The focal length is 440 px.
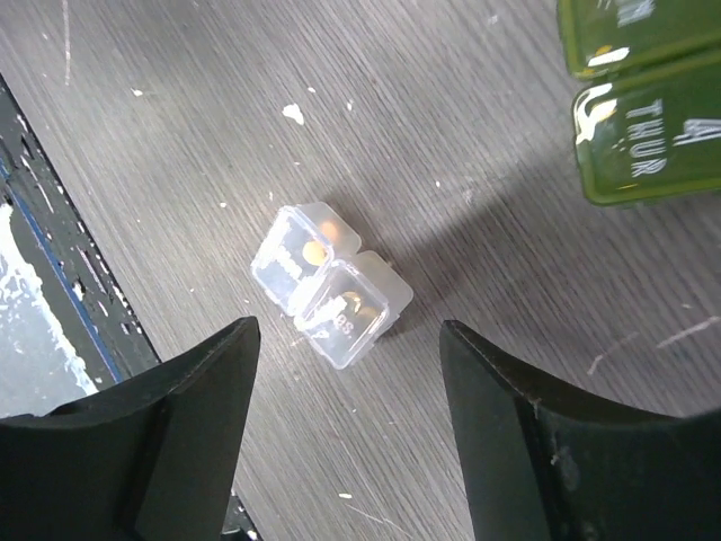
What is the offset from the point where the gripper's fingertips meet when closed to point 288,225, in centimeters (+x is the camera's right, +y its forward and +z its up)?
(-2.2, 1.5, 3.6)

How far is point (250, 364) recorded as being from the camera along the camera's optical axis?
14.1 centimetres

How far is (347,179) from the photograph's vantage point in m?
0.172

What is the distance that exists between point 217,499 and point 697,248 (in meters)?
0.140

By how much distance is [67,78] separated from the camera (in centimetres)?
26.1

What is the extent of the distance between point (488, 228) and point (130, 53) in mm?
202

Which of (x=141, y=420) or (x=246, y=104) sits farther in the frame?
(x=246, y=104)

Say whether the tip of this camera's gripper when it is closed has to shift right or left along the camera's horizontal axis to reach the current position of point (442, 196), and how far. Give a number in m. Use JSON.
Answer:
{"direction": "right", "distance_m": 0.032}

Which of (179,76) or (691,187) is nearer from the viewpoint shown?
(691,187)

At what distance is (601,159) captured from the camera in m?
0.103

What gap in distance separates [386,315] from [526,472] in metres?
0.083

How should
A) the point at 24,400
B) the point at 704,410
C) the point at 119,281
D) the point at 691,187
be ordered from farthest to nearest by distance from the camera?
the point at 24,400 → the point at 119,281 → the point at 704,410 → the point at 691,187

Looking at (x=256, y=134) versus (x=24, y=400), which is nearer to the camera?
(x=256, y=134)

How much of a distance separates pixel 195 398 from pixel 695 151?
0.389 feet

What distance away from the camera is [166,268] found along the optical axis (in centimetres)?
25.7

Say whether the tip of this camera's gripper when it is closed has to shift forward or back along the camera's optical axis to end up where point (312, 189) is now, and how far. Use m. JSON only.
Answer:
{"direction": "forward", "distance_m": 0.033}

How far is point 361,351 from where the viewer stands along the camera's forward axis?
0.534 feet

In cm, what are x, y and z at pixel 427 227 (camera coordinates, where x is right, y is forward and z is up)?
(2.6, 15.9, 1.7)

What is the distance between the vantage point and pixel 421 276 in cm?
16.5

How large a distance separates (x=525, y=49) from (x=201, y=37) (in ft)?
0.463

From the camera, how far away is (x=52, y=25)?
0.835 ft

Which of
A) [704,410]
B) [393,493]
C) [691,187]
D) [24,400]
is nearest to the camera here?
[691,187]

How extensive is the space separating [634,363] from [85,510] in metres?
0.142

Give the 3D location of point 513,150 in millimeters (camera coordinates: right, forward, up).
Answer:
(49, 135, 38)

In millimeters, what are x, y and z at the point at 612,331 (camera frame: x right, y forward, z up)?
(79, 134, -17)

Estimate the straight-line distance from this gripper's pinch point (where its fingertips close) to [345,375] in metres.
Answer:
0.059

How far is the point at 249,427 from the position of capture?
25.4 centimetres
